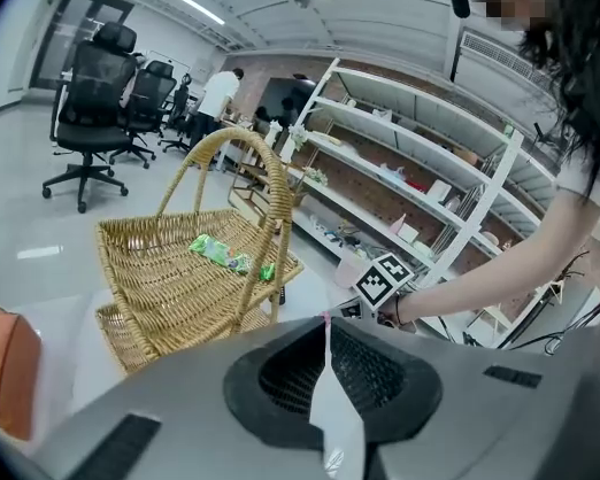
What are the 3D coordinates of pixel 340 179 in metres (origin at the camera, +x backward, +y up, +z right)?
(-2.131, 0.790, 0.519)

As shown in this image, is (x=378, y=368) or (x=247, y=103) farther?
(x=247, y=103)

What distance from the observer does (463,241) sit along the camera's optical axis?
0.980 meters

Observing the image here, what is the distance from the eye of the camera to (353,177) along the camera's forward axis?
6.682 ft

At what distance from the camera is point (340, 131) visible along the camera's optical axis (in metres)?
2.025

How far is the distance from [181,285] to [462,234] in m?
1.582

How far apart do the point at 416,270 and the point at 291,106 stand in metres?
2.594

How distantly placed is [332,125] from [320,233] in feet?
5.142

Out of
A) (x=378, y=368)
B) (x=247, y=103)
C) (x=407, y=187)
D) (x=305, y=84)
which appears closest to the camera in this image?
(x=378, y=368)

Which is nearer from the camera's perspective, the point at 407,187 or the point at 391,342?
the point at 391,342

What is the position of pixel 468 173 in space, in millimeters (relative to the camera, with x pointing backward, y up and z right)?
(-947, 534, 1339)

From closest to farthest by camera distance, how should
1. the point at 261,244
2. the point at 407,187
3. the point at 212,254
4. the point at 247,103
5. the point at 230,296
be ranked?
the point at 261,244 < the point at 230,296 < the point at 212,254 < the point at 407,187 < the point at 247,103

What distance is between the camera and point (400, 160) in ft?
5.528

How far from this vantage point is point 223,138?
0.473 feet

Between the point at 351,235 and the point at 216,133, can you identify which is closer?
the point at 216,133

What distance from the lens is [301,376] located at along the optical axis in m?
0.080

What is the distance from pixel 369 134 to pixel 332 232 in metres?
1.285

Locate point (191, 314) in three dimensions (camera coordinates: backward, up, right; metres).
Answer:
(-0.144, -0.067, -0.100)

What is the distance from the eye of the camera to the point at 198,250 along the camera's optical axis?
0.212m

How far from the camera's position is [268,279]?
0.733 feet

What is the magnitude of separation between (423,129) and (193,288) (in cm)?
236.8

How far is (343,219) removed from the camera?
216.0 cm

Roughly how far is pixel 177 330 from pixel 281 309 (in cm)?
33.4
